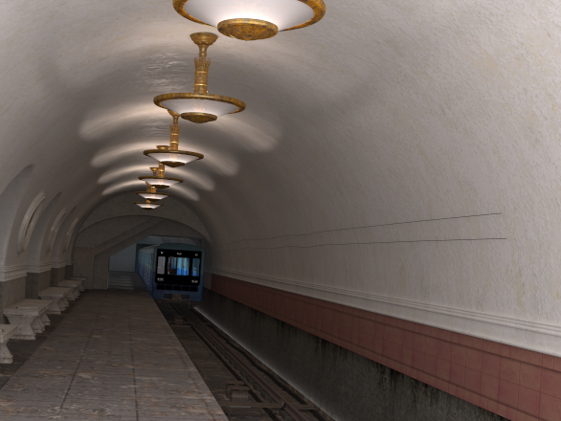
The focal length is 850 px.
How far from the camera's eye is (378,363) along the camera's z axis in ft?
39.7

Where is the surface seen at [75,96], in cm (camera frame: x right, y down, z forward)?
(-262, -146, 1075)

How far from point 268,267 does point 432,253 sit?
11234mm

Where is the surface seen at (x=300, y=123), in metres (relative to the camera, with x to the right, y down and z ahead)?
(0.27, -1.21, 12.00)

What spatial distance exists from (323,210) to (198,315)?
23300 mm

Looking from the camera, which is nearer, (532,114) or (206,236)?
(532,114)

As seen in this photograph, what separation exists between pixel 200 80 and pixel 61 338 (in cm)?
730

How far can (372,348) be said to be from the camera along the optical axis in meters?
12.1

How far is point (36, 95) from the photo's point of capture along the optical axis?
936 centimetres

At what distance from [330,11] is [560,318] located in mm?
3290

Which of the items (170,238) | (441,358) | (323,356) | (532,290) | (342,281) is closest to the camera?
(532,290)

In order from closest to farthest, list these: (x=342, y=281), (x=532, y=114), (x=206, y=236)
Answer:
(x=532, y=114), (x=342, y=281), (x=206, y=236)

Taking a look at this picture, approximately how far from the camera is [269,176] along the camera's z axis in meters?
16.5

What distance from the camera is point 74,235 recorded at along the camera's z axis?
31.7 meters

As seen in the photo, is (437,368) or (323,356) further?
(323,356)

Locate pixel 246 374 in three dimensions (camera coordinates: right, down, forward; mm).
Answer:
(-759, 3683, 18896)

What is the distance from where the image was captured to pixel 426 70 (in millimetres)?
7719

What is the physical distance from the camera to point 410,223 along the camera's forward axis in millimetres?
10422

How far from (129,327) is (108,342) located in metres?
3.11

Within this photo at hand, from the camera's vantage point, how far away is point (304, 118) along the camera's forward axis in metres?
11.6

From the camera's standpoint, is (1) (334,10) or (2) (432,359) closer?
(1) (334,10)

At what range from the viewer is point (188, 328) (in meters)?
31.8

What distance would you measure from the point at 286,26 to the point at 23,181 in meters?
8.94
